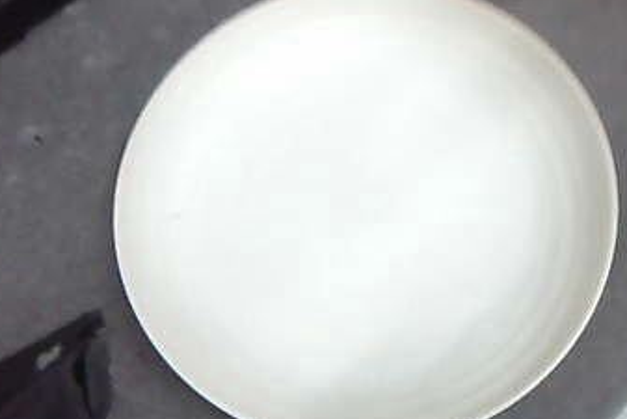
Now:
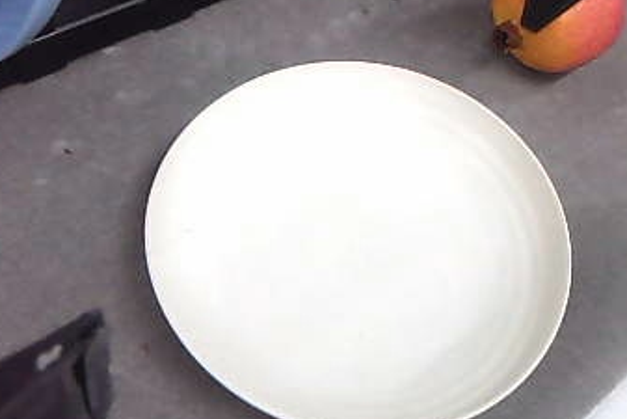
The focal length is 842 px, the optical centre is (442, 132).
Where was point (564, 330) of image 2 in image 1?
[617, 279]
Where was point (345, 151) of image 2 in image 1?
[343, 93]
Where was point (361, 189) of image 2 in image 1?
[366, 136]
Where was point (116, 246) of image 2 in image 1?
[99, 243]
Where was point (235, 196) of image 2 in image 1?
[220, 168]
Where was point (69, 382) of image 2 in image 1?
on the gripper
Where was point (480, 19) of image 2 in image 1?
out of view
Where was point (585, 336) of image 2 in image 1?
out of view
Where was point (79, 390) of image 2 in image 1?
on the gripper
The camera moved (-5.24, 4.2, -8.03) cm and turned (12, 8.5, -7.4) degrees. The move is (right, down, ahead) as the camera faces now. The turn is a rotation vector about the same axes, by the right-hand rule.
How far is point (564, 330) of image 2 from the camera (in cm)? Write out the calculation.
Match in image 1: (617, 279)
Lens distortion: small
Corrected for the turn = (617, 279) rotated by (-12, -8.5, 7.4) degrees = (464, 480)
Disparity in y = 480 − 330 = 150 px
Pixels from centre = 480 − 132 = 348 px
Depth = (focal length × move down − pixels from centre × move ahead) ÷ disparity = (842 × 4.2 − 348 × (-8.03)) ÷ 150 = (3536.4 − (-2794.44)) ÷ 150 = 6330.84 ÷ 150 = 42.2 cm
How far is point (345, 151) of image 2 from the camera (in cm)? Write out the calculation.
Match in image 1: (343, 93)
Lens distortion: small
Corrected for the turn = (343, 93) rotated by (-12, -8.5, 7.4) degrees = (206, 250)
Disparity in x = 206 − 345 = -139 px
Pixels from centre = 206 − 442 = -236 px
Depth = (focal length × move right − pixels from centre × move ahead) ÷ disparity = (842 × (-5.24) − (-236) × (-8.03)) ÷ (-139) = (-4412.08 − 1895.08) ÷ (-139) = -6307.16 ÷ (-139) = 45.4 cm
